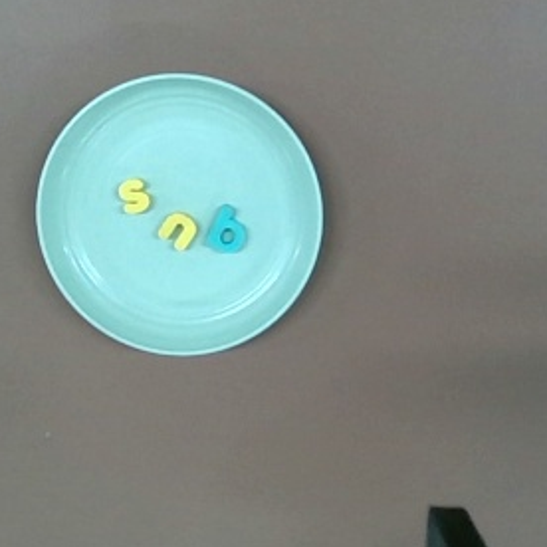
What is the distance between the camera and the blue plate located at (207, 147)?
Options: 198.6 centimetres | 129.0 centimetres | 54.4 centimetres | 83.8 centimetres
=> 54.4 centimetres
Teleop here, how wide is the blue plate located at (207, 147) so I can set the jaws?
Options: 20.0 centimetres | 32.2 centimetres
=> 20.0 centimetres
